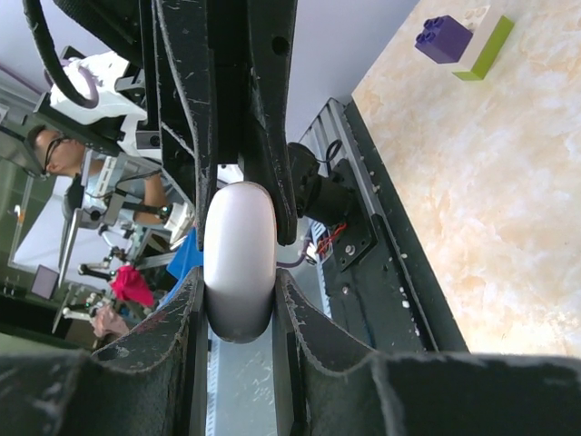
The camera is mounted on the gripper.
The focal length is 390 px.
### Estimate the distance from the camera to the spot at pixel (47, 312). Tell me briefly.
Roughly 420.2 centimeters from the viewpoint.

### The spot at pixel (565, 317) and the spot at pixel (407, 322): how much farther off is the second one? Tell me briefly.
Just about 11.7 centimeters.

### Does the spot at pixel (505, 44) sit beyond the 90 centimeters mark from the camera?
Nope

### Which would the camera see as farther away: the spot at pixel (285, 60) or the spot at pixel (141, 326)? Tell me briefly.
The spot at pixel (285, 60) sits farther back.

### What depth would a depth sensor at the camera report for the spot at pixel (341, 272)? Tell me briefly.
I'd say 53.5 centimeters.

